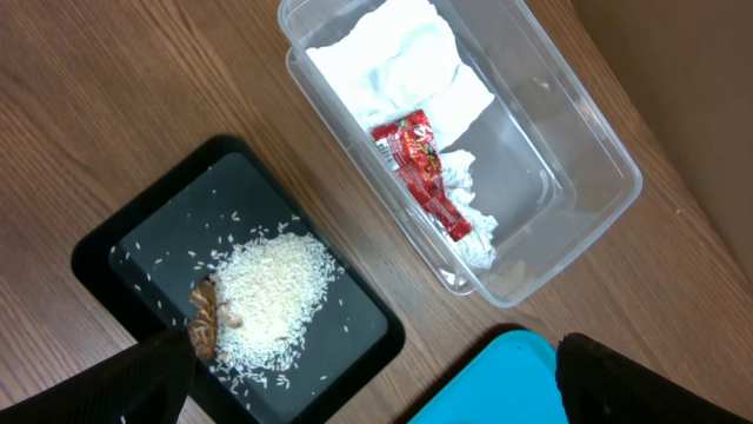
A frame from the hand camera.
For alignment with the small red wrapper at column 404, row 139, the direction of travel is right.
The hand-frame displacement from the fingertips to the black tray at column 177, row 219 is 19.8 centimeters left, 9.8 centimeters down and 26.2 centimeters forward.
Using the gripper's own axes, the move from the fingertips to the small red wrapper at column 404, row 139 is 2.5 centimeters right, 2.9 centimeters down and 30.2 centimeters forward.
